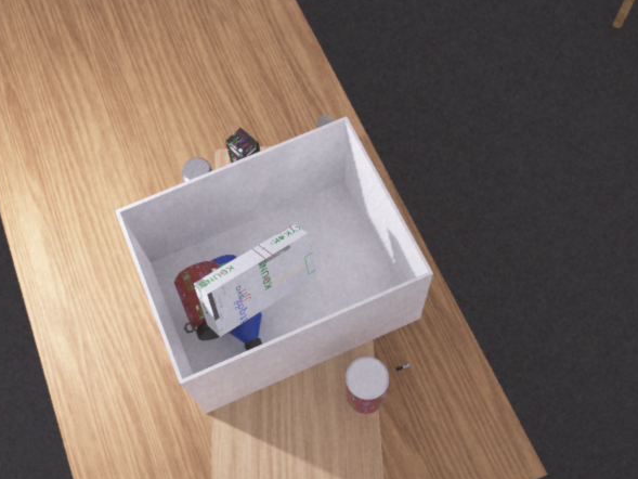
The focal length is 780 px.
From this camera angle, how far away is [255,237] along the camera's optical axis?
4.685 ft

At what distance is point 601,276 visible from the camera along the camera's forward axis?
7.573ft

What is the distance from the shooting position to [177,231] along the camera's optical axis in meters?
1.353

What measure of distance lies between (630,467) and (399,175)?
1.044m

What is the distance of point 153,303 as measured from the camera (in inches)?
45.42

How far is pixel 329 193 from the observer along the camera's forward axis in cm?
145.9

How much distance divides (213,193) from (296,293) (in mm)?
236

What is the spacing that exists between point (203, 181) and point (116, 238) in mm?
289

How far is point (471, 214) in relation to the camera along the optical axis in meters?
2.399

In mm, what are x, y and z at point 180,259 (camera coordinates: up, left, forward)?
(-37, 252, 1415)

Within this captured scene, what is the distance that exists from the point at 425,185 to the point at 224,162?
107.5cm

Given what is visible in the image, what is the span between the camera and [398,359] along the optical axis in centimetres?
133.7

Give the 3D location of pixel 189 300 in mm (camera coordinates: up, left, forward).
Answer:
(-98, 209, 1250)

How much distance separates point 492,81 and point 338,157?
1376 millimetres

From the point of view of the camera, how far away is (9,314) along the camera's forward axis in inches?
91.06

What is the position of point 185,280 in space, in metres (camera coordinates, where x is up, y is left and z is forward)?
(-0.066, 0.215, 1.256)

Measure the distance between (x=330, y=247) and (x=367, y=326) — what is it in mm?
205

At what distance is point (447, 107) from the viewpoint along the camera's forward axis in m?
2.551
